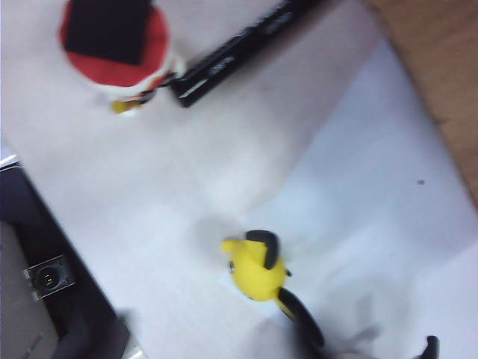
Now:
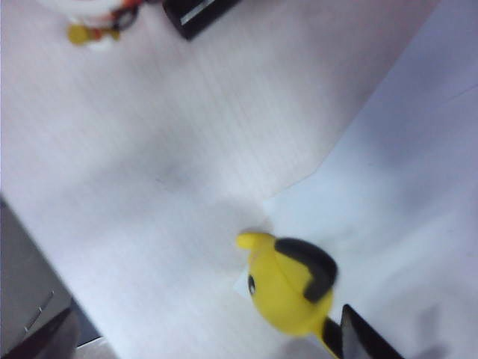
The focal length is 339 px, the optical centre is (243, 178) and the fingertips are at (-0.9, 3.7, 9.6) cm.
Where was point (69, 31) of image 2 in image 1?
[113, 104]
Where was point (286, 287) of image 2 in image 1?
[252, 262]
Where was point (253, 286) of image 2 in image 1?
[233, 267]
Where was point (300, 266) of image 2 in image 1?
[260, 244]
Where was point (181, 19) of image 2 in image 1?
[182, 95]
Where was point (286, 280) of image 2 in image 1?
[252, 257]
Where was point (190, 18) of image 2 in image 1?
[187, 94]
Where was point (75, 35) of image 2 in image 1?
[115, 106]
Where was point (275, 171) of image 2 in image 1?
[247, 195]
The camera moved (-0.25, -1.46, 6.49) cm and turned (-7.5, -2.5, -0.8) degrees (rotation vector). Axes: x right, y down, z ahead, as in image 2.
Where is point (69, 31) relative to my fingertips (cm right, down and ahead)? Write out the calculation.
Same point in image 1: (113, 104)
Lens distortion: small
With the camera's turn undone = (113, 104) rotated by (7.5, 2.5, 0.8) degrees = (126, 56)
Disparity in x = 126 − 69 = 57 px
Pixels from centre = 126 − 243 = -117 px
Depth = (focal length × move right − pixels from centre × move ahead) / disparity = (339 × (-0.25) − (-117) × 6.49) / 57 = (-84.75 − (-759.33)) / 57 = 674.58 / 57 = 11.8 cm
Right of the camera = (x − centre x) × depth / focal length = (69 − 243) × 11.8 / 339 = -6.1 cm
Down from the camera = (y − centre y) × depth / focal length = (31 − 178) × 11.8 / 339 = -5.1 cm
Offset = (right, down, depth) − fingertips = (-6.1, -5.1, 11.8) − (-0.9, 3.7, 9.6) = (-5.2, -8.8, 2.2) cm
Is that point where the fingertips would close? no
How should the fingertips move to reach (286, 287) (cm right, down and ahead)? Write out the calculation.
Same point in image 1: (252, 262)
Lens distortion: small
With the camera's turn undone = (252, 262) rotated by (7.5, 2.5, 0.8) degrees = (266, 216)
Disparity in y = 216 − 287 = -71 px
Pixels from centre = 216 − 178 = 38 px
Depth = (focal length × move down − pixels from centre × move ahead) / disparity = (339 × (-1.46) − 38 × 6.49) / (-71) = (-494.94 − 246.62) / (-71) = -741.56 / (-71) = 10.4 cm
Right of the camera = (x − centre x) × depth / focal length = (286 − 243) × 10.4 / 339 = 1.3 cm
Down from the camera = (y − centre y) × depth / focal length = (287 − 178) × 10.4 / 339 = 3.3 cm
Offset = (right, down, depth) − fingertips = (1.3, 3.3, 10.4) − (-0.9, 3.7, 9.6) = (2.2, -0.4, 0.8) cm
Is that point where the fingertips would close? maybe
